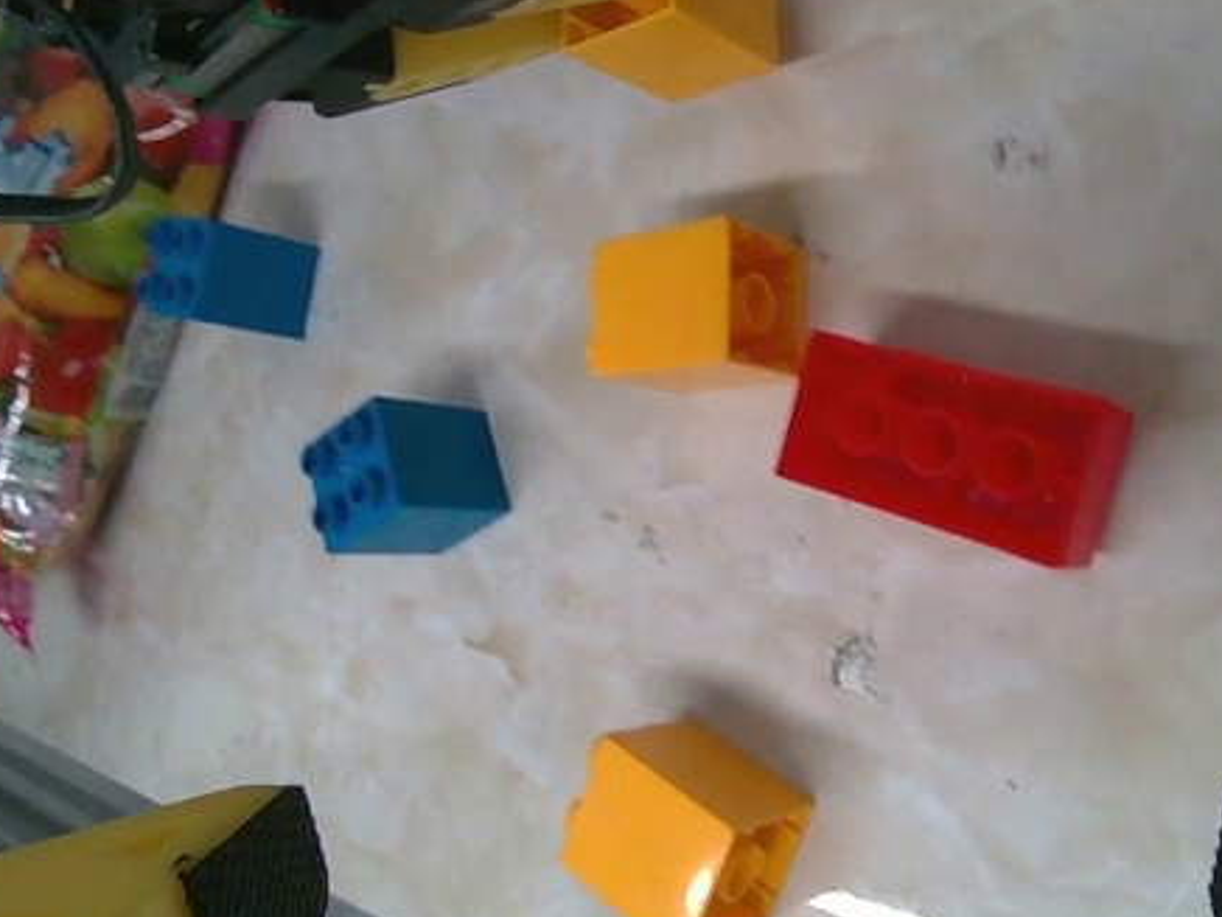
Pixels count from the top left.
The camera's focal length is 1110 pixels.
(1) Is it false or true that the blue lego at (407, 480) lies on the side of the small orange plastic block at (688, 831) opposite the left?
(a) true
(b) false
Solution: b
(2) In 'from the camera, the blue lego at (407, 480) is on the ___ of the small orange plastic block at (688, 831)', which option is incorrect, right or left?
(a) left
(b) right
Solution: b
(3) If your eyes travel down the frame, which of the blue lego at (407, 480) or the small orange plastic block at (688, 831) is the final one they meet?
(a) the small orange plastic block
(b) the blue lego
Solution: a
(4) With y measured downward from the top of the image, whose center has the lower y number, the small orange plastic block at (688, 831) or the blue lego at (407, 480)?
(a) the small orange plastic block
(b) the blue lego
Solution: b
